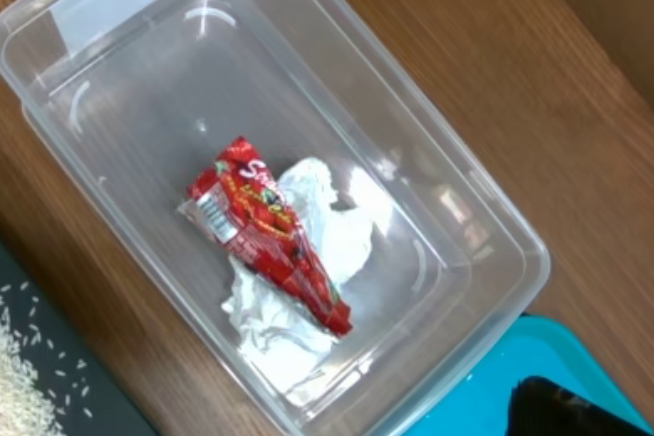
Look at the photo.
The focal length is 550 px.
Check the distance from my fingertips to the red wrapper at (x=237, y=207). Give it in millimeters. 244 mm
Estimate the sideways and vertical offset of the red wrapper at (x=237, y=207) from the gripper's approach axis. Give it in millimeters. left 9 mm and down 77 mm
